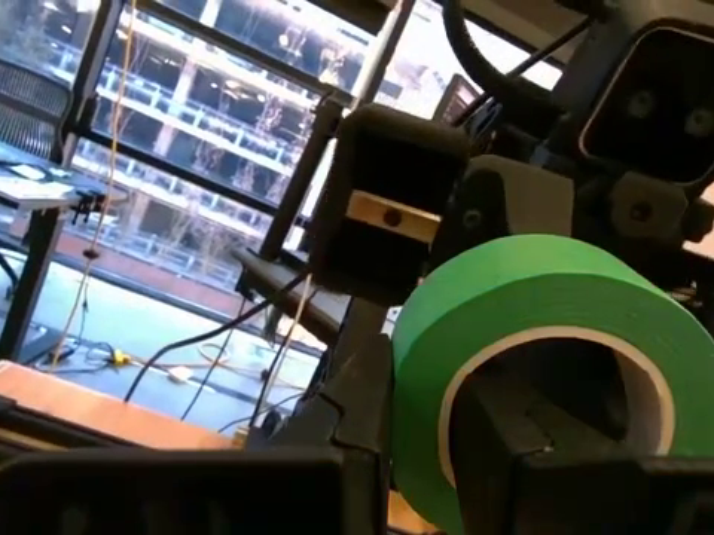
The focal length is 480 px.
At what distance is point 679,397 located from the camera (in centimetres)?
8.7

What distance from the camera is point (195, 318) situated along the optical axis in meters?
3.138

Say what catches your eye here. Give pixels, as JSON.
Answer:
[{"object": "green roll", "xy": [558, 370]}]

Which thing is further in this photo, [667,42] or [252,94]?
[252,94]

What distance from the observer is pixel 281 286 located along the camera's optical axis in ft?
3.351

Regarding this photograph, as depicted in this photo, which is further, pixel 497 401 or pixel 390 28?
pixel 390 28

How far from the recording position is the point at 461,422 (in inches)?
3.29

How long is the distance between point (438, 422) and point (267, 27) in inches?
135.97

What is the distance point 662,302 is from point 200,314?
3.319 metres

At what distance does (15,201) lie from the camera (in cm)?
149.9

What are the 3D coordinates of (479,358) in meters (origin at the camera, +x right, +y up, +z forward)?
(0.022, -0.016, 0.086)

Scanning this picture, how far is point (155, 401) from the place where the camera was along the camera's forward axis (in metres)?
2.096

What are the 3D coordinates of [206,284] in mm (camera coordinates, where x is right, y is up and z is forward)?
(-1015, -117, 3266)

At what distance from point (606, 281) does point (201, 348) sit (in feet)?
9.339

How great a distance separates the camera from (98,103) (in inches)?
120.23

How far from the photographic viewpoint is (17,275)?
2559mm

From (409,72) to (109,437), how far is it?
308.3 centimetres

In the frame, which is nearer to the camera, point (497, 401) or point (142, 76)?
point (497, 401)
